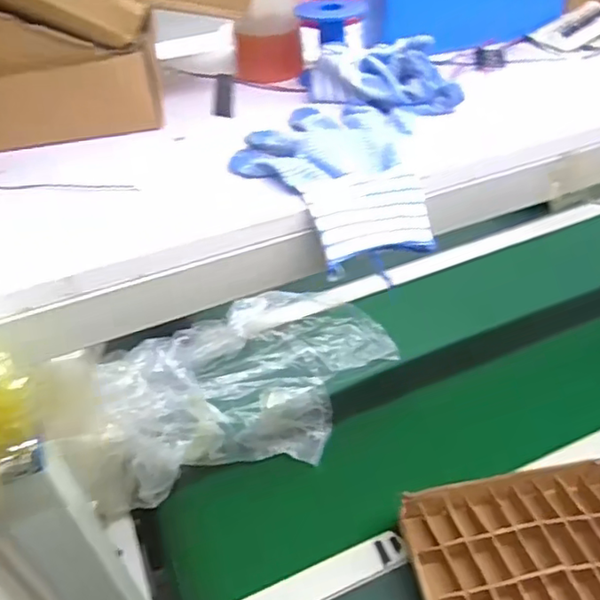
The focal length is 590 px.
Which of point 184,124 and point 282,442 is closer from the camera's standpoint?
point 184,124

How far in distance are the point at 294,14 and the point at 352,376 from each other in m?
0.560

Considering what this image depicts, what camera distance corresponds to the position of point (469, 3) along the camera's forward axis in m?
0.581

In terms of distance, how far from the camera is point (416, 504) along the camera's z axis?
703mm

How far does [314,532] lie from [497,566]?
340 mm

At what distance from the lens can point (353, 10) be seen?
1.722 ft

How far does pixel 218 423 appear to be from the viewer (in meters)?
0.859

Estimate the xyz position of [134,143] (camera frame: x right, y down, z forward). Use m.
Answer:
(-0.132, -0.125, 0.466)

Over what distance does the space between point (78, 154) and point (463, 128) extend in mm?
303

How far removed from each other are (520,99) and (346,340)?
0.558m

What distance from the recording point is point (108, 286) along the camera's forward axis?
1.146ft

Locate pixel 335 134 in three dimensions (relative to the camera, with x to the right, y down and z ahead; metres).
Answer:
(0.026, -0.122, 0.430)

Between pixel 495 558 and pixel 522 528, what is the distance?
5.1cm

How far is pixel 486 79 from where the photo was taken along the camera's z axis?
1.703 feet

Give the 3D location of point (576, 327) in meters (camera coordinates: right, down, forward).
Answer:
(0.553, 0.054, 1.172)

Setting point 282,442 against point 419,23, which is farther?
point 282,442

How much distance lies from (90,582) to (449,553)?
39.0 centimetres

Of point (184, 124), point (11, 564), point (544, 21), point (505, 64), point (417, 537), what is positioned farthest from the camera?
point (417, 537)

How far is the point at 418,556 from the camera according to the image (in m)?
0.665

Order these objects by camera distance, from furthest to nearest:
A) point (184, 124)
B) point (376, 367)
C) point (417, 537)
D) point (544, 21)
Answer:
point (376, 367)
point (417, 537)
point (544, 21)
point (184, 124)

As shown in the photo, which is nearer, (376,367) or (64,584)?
(64,584)

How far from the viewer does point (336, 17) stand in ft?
1.706

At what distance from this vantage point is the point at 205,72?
1.892ft
